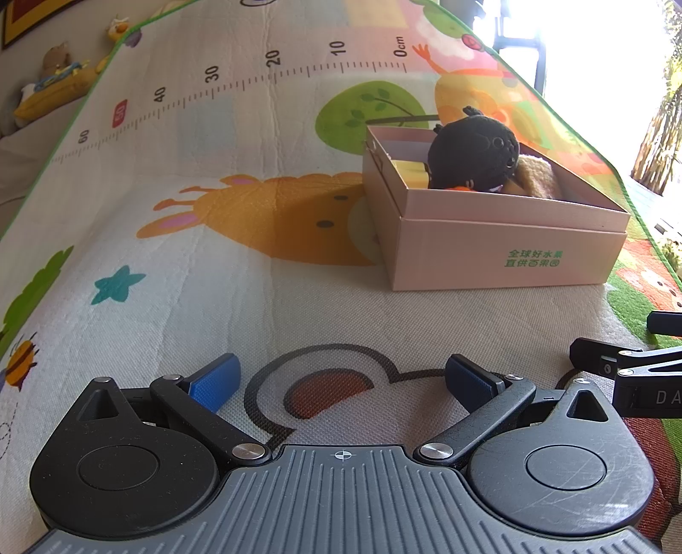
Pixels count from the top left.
> the depth at the point at [243, 242]? Give it in inches.
Approx. 9.5 inches
> In the actual world, the point at [243, 242] is how far from the point at [124, 128]? Give it in inches.
Approx. 16.4 inches
> farther from camera: the point at [575, 172] than the point at [95, 258]? Yes or no?
Yes
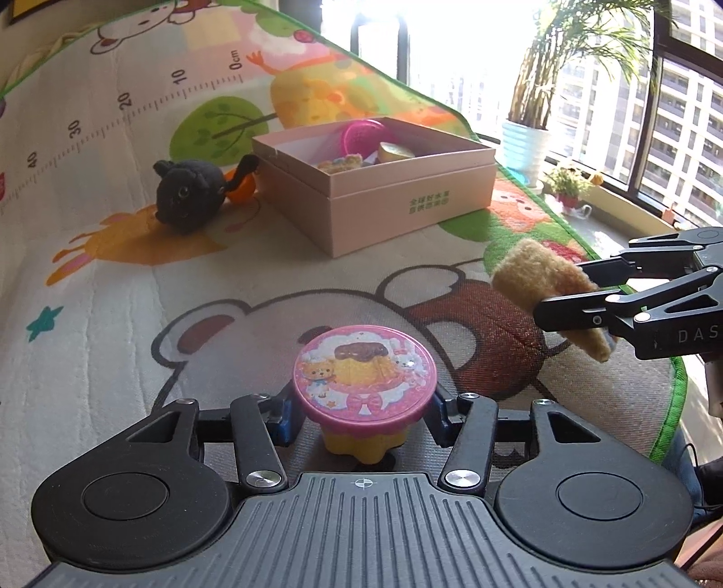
> the depth at the point at [279, 192]? Give it in inches.
Approx. 12.5 inches
> In the actual world, the point at [252, 121] is how far from the point at [108, 211]? Give it in inches.
Approx. 10.6 inches
> farther from camera: the point at [172, 312] than the point at [252, 121]? Yes or no?
No
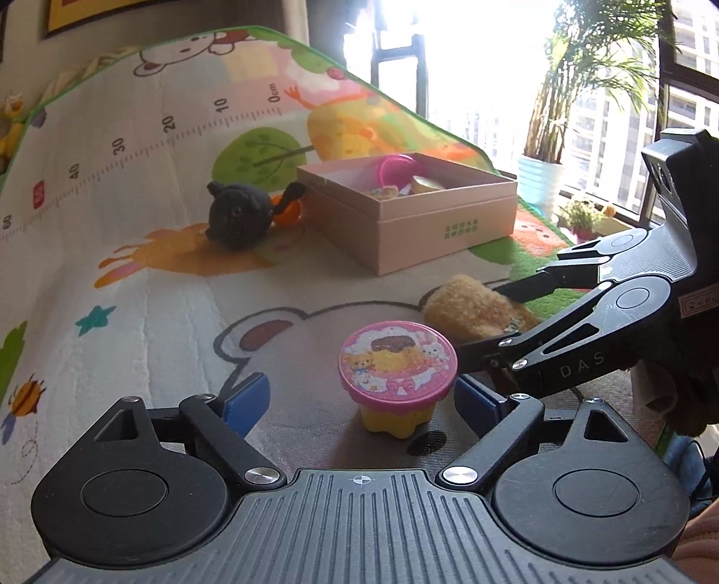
> the depth at the point at [375, 280]? Give it in inches.
Approx. 11.6 inches
> In the actual world, the point at [375, 280] is how far from the point at [456, 198]? Give it in inches.
Approx. 4.5 inches
> farther from camera: the point at [456, 198] than the point at [183, 52]? Yes or no?
No
